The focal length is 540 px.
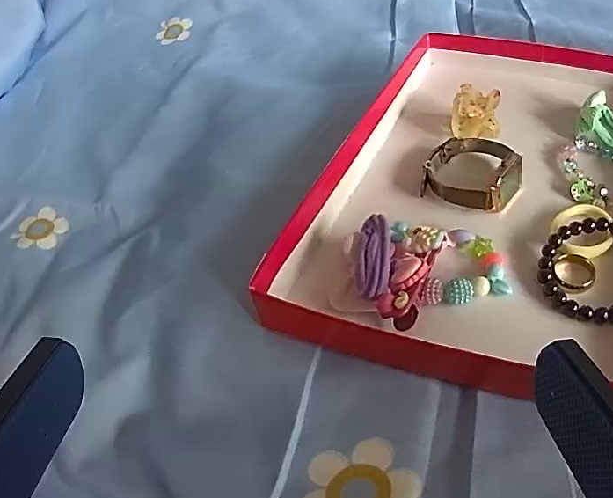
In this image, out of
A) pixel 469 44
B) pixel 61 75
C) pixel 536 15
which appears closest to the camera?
pixel 469 44

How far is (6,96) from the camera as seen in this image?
0.60 m

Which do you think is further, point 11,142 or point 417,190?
point 11,142

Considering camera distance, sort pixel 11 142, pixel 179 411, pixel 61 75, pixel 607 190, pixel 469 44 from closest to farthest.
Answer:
pixel 179 411, pixel 607 190, pixel 469 44, pixel 11 142, pixel 61 75

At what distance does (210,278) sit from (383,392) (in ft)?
0.39

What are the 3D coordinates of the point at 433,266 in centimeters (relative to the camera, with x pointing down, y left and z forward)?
(0.9, -6.3, 26.7)

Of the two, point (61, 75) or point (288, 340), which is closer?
point (288, 340)

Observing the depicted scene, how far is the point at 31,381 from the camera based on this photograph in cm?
8.6

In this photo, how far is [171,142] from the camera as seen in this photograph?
1.407 feet

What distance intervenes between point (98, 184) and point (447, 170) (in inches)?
10.63

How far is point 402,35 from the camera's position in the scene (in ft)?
1.64

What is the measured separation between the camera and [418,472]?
197 millimetres

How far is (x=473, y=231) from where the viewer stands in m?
0.28

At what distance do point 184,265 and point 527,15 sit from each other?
0.39m

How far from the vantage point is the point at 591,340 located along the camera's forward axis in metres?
0.22

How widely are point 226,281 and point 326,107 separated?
167 mm

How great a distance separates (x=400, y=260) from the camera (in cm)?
25.7

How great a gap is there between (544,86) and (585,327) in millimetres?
225

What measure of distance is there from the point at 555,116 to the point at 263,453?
0.954 feet

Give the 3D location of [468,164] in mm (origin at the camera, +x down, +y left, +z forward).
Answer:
(-51, -100, 322)

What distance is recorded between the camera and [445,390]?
22.0cm

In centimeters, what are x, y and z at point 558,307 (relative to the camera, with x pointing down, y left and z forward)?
(3.0, -11.8, 23.6)
